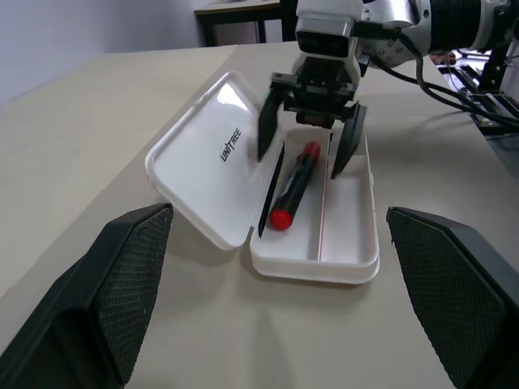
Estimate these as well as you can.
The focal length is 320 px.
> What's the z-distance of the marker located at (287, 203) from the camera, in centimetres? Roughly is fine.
25 centimetres
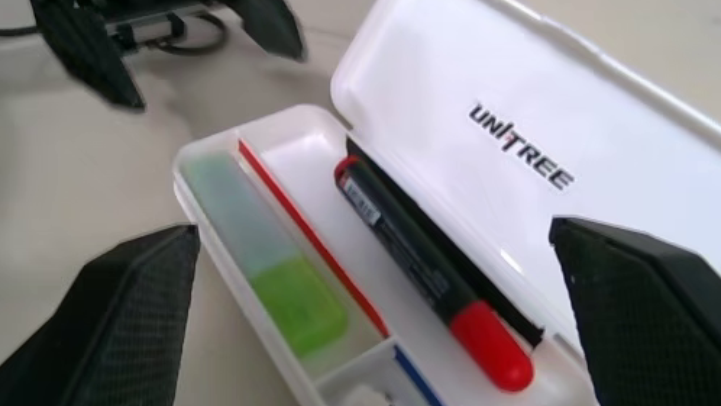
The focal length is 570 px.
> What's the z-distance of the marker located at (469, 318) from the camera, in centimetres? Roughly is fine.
22 centimetres
